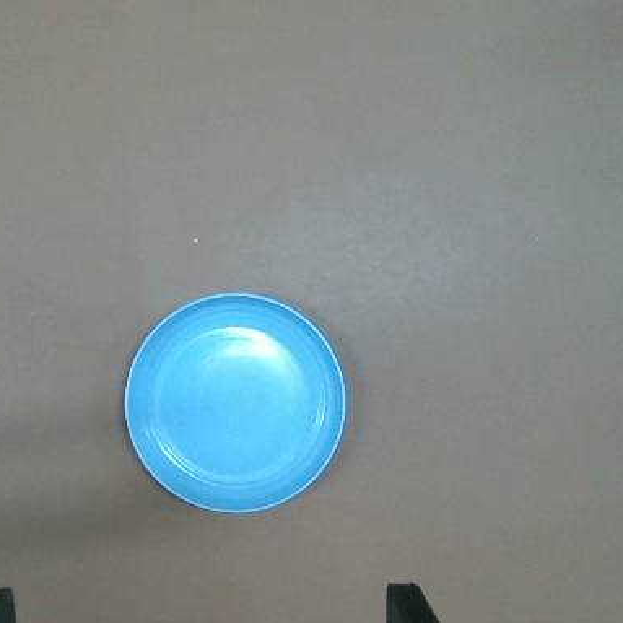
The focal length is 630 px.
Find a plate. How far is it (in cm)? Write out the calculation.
Pixel: (233, 397)
Edge pixels: (126, 402), (345, 402)
Span in the image = 345 - 126 = 219 px
True span ≈ 19.8 cm
Distance = focal length * true span / span in the image = 630 * 19.8 / 219 = 57.0 cm
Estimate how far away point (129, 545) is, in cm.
59.8
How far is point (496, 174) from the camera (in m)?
0.57
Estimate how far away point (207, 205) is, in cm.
57.5
